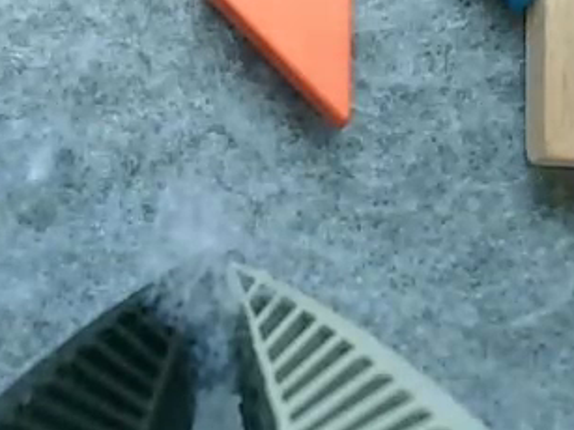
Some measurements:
Seen from the camera, the spot at pixel x=62, y=144 lies at a depth of 137 mm.
Along the camera's viewing axis, the spot at pixel x=283, y=77 is 140 mm out.
The spot at pixel x=429, y=288 appears at a camera distance of 139 mm.
From where the picture was taken, the spot at pixel x=535, y=75 is about 136 mm away.
Between the spot at pixel x=429, y=288 and the spot at pixel x=365, y=285, the distance is 10 mm.
The distance from the camera to the spot at pixel x=264, y=169 comes out to 139 mm.
From where the picture was taken, the spot at pixel x=103, y=229 is about 137 mm away.
